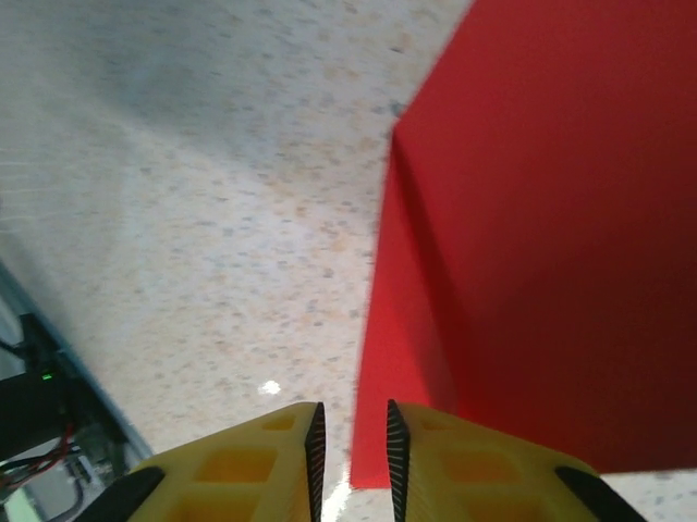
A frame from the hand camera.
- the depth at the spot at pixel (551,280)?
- 10.4 centimetres
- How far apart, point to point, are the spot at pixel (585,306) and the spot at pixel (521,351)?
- 2.1 centimetres
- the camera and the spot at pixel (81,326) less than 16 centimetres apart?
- No
